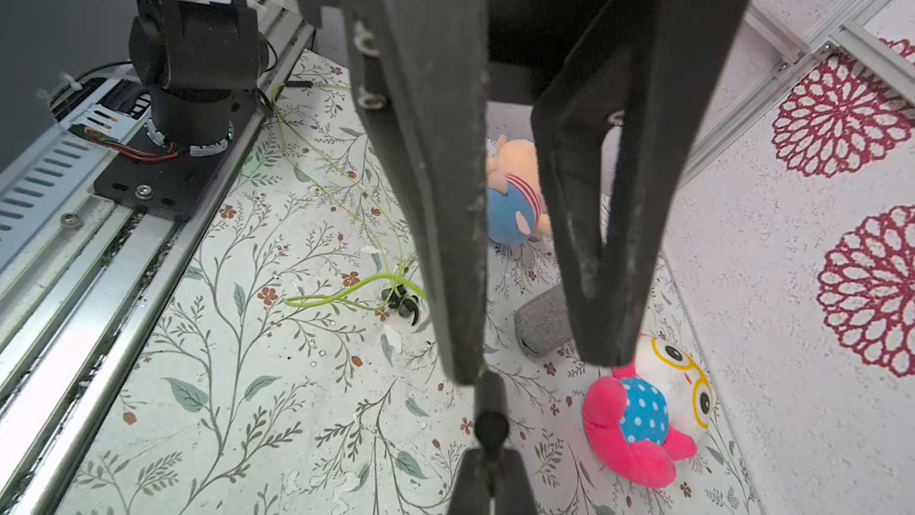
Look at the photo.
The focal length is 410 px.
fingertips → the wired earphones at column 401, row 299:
13.7 inches
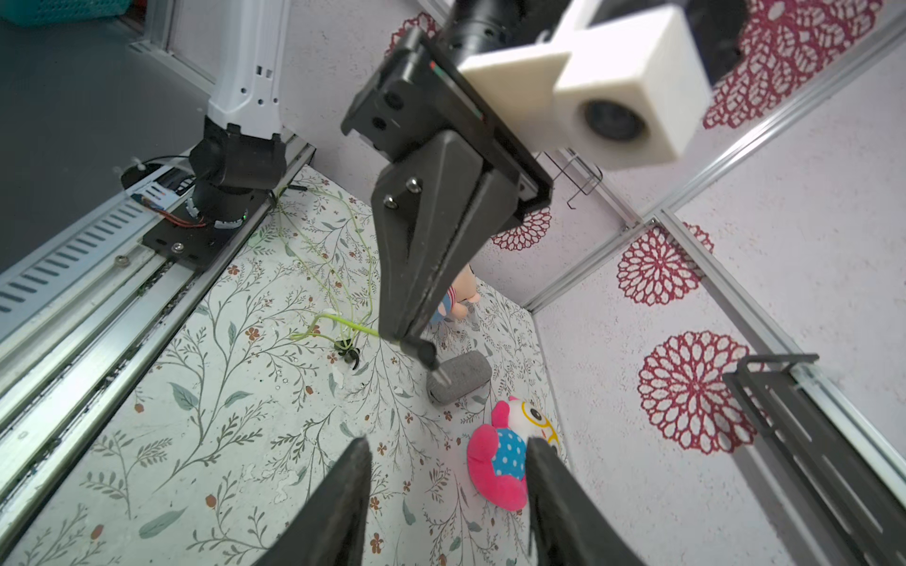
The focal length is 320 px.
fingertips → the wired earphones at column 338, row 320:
16.1 inches
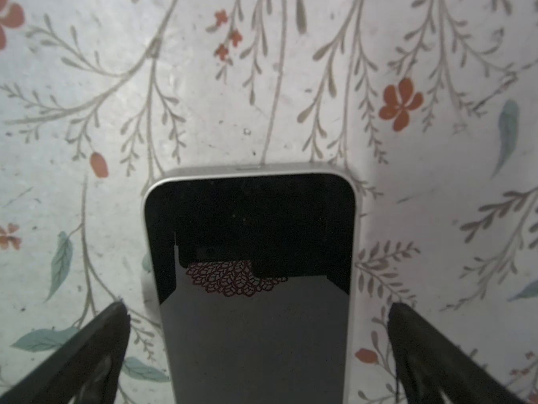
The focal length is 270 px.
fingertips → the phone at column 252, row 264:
0.7 inches
